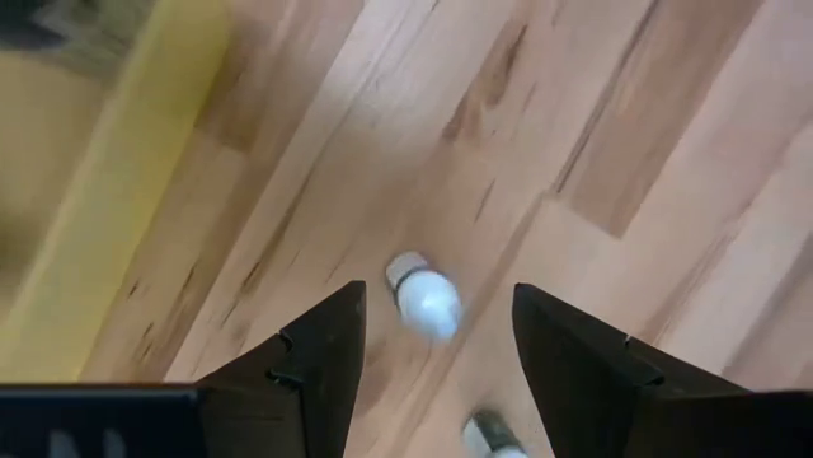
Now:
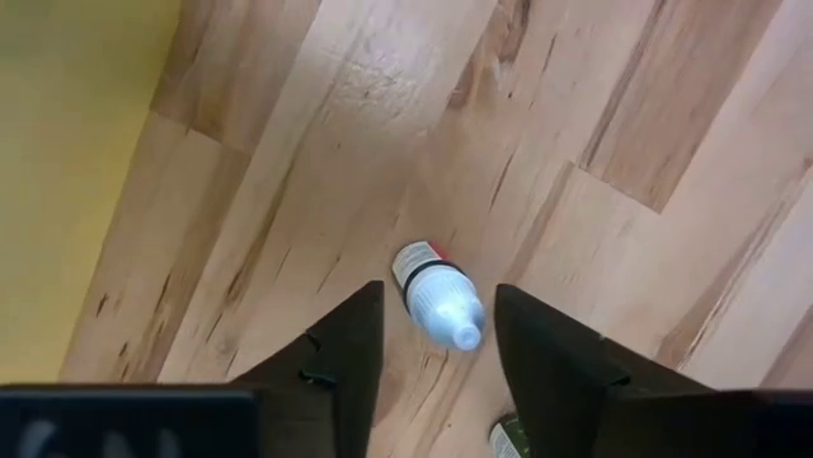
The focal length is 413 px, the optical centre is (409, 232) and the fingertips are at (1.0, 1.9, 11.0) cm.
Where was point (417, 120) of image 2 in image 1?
[416, 147]
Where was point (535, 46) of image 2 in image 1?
[516, 94]
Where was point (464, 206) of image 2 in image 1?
[452, 223]
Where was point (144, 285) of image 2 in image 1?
[170, 275]
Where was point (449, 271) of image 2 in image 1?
[436, 275]
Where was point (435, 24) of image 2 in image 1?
[435, 70]
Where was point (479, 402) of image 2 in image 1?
[455, 397]
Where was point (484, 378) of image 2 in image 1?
[461, 375]
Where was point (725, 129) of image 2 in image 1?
[677, 169]
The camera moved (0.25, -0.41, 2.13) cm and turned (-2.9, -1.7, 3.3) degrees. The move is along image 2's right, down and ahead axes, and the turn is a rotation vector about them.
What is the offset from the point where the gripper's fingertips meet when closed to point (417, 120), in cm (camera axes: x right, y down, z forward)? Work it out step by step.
Same point in image 1: (416, 147)
Lens distortion: small
With the camera's turn undone = (416, 147) rotated by (2.9, 1.7, -3.3) degrees = (423, 124)
Parallax in x = 423 - 417 = 6 px, too small to triangulate
Estimated depth ≈ 12.4 cm
Right of the camera = (x - centre x) · depth / focal length = (417 - 409) · 12.4 / 413 = 0.2 cm
Down from the camera = (y - centre y) · depth / focal length = (120 - 232) · 12.4 / 413 = -3.4 cm
From the fingertips = (right, down, depth) - fingertips = (0.2, -3.4, 12.4) - (1.0, 1.9, 11.0) = (-0.8, -5.3, 1.4) cm
Is that point where the fingertips would close? no
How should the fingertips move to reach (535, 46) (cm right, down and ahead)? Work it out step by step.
Same point in image 1: (516, 94)
Lens distortion: small, but the point shifts too little to triangulate reliably
Estimated depth ≈ 12.6 cm
Right of the camera = (x - centre x) · depth / focal length = (535 - 409) · 12.6 / 413 = 3.8 cm
Down from the camera = (y - centre y) · depth / focal length = (46 - 232) · 12.6 / 413 = -5.7 cm
From the fingertips = (right, down, depth) - fingertips = (3.8, -5.7, 12.6) - (1.0, 1.9, 11.0) = (2.8, -7.6, 1.6) cm
Is that point where the fingertips would close? no
